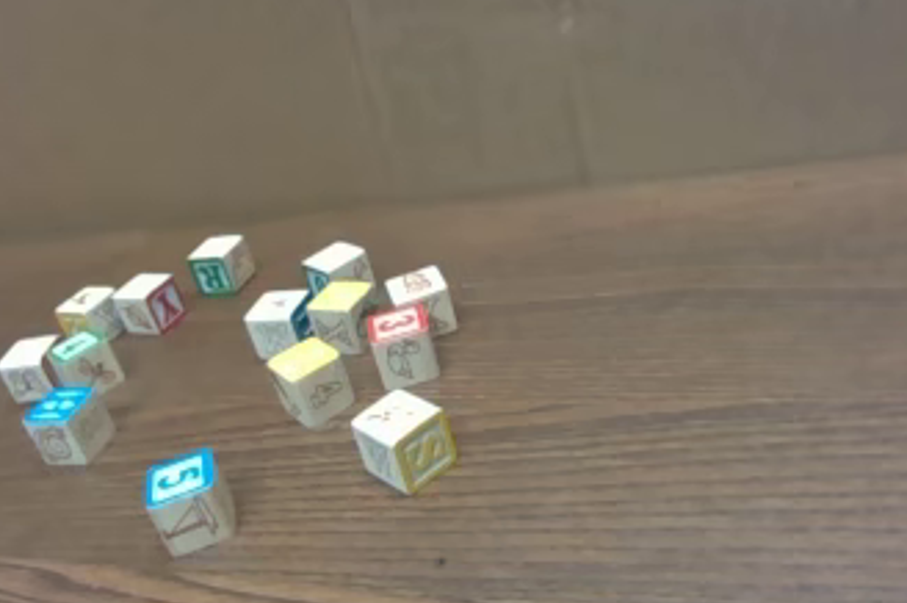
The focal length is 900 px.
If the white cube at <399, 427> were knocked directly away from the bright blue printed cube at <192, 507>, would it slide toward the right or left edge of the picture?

Right.

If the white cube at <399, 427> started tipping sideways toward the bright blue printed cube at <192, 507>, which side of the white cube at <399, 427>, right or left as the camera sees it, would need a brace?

Left.

